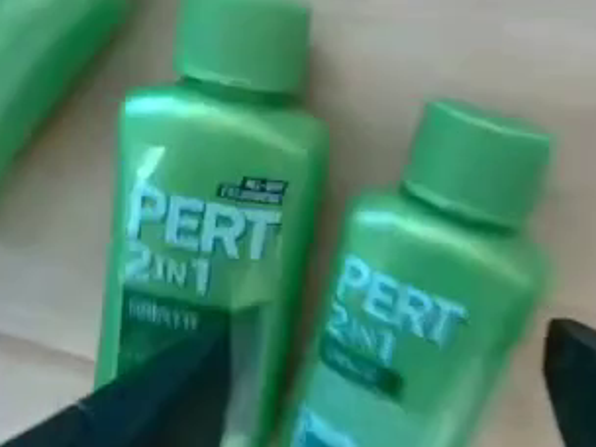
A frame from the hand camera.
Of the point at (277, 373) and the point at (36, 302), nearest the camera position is the point at (277, 373).
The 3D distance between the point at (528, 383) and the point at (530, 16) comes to 73 mm.
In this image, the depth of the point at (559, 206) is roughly 119 mm.
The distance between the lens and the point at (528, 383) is 129 mm.
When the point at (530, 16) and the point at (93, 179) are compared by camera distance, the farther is the point at (93, 179).
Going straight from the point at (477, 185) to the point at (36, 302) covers 114 mm.
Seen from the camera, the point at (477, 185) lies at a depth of 106 mm.
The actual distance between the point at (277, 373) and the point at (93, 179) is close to 63 mm.
